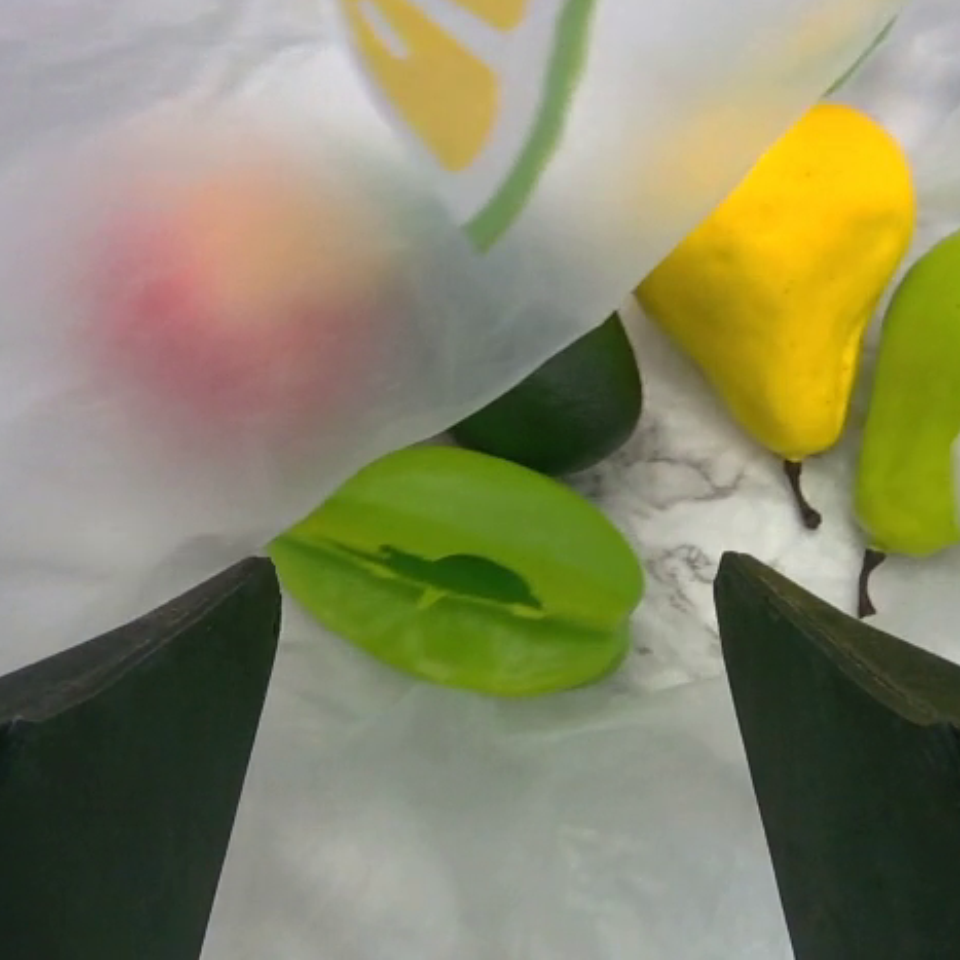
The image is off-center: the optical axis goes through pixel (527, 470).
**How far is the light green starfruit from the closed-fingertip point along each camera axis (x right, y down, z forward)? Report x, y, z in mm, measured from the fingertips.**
[-9, 7, 36]

